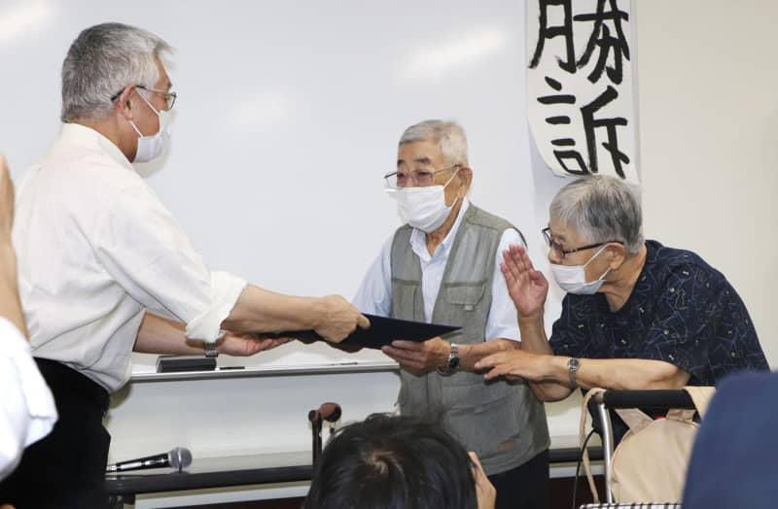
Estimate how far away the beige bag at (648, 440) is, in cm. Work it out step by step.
Endpoints: (584, 397), (713, 397)
Real size ≈ 23.9 cm
Size in pixels = 713 − 584 = 129 px
Focal length ≈ 980 px
Depth = focal length × real size ÷ size in pixels = 980 × 23.9 ÷ 129 = 181.6 cm
